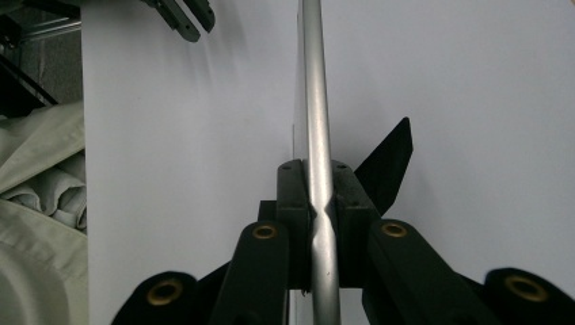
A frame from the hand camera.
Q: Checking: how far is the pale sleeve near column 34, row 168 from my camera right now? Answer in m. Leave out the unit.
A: 0.332
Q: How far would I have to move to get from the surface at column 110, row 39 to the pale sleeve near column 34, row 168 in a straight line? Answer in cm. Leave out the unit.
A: 17.0
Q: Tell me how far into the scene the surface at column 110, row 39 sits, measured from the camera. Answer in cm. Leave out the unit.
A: 32.3
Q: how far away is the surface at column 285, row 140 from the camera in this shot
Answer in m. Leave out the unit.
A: 0.276
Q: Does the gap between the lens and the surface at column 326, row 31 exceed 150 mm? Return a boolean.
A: True
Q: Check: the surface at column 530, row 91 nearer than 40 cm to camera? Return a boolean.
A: True
